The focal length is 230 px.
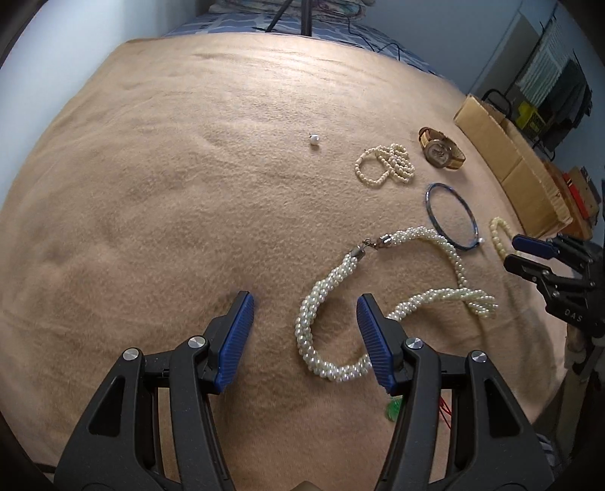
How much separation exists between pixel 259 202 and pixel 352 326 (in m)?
0.10

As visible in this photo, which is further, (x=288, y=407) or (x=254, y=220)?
(x=254, y=220)

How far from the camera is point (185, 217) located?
0.433 feet

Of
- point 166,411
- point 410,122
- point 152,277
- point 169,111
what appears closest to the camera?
point 166,411

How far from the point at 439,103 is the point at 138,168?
0.50m

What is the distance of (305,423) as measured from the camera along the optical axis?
0.309 feet

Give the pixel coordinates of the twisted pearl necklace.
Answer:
(304, 324)

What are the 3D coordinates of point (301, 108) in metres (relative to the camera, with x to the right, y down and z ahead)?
(-0.001, -0.134, 0.212)

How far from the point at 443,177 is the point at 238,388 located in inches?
10.14

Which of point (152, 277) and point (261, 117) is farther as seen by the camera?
point (261, 117)

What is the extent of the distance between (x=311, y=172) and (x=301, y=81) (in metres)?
0.17

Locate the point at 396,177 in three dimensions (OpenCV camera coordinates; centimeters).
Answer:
(8.1, -5.3, 18.7)

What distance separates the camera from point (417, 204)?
0.589 ft

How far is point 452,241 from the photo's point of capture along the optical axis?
6.60 inches

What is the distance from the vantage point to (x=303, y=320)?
118 millimetres

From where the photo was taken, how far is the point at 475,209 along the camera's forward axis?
0.20 m

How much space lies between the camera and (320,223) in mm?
150

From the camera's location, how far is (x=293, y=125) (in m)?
0.19

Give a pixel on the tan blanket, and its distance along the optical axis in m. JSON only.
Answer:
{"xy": [189, 189], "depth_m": 0.142}
